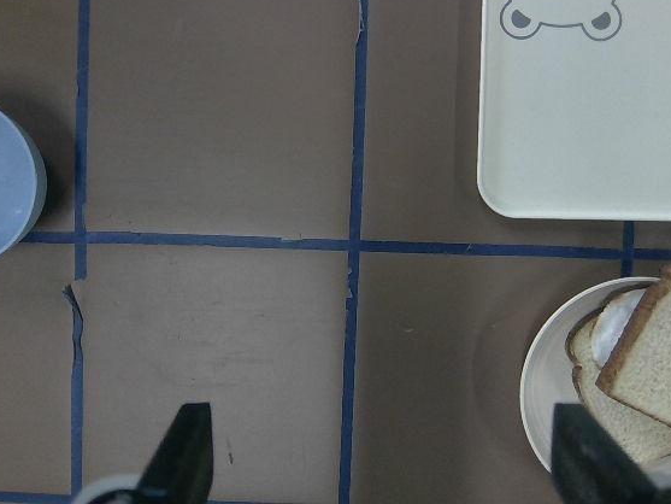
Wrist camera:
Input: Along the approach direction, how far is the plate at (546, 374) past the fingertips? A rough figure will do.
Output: About 32 cm, forward only.
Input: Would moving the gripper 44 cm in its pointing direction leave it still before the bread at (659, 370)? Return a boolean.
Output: false
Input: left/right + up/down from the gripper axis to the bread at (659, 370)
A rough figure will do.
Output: Move the gripper 25 cm right and 10 cm down.
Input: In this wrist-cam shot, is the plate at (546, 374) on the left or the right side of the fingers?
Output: I'd say right.
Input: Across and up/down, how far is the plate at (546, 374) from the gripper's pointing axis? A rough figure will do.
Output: To line the gripper up with the plate at (546, 374) in its own frame, it should move 17 cm right and 12 cm down.
